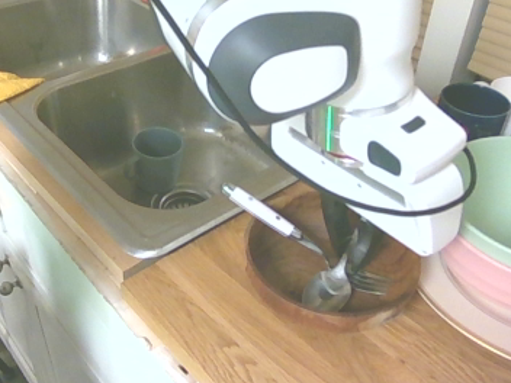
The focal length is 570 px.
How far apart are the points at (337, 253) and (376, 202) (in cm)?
12.3
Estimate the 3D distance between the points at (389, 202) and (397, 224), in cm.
2.0
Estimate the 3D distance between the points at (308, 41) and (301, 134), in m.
0.18
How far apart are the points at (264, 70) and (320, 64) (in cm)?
3.8
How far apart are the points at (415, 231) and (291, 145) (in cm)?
15.0
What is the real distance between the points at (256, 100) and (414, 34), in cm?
13.0
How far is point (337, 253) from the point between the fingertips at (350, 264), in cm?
2.0
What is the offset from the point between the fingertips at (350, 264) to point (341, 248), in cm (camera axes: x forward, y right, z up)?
-0.4, -1.0, 1.7
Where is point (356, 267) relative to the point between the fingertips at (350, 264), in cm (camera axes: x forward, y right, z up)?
-2.7, -0.2, 0.2
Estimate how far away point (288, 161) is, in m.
0.58
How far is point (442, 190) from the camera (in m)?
0.43
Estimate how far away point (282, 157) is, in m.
0.58
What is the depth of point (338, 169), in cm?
50.8
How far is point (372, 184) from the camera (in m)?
0.48
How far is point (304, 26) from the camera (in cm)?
36.6
